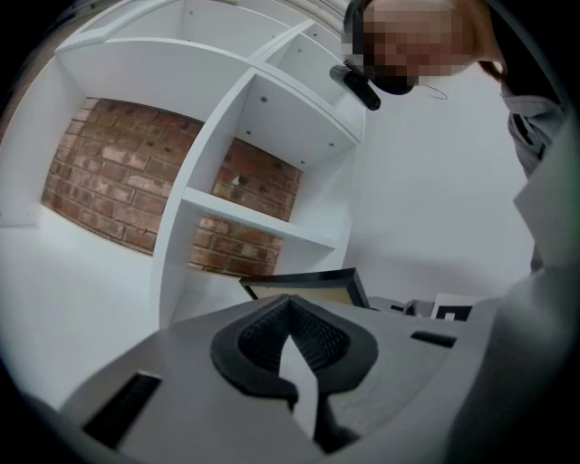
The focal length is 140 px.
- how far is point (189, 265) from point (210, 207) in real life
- Looks like 36.0 centimetres.
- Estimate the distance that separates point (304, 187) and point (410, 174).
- approx 45.6 centimetres
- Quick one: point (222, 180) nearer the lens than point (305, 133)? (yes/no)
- no
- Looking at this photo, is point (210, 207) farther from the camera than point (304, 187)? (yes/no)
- no
